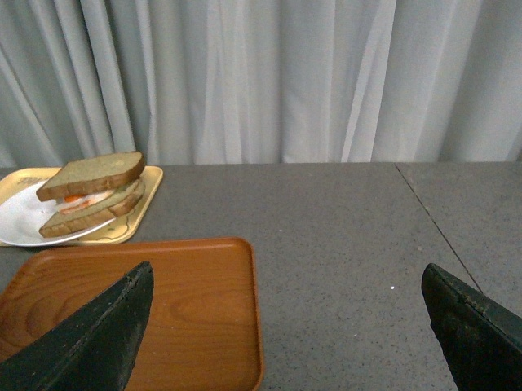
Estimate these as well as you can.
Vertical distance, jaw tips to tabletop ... 24.3cm
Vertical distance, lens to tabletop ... 31.8cm
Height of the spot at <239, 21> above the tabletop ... 26.7cm
